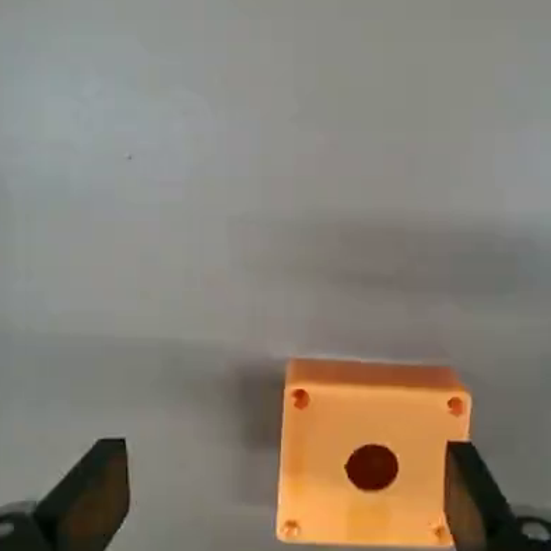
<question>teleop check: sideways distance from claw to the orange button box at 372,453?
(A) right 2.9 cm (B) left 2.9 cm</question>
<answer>A</answer>
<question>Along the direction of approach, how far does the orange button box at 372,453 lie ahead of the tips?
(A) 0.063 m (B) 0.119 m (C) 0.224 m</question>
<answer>A</answer>
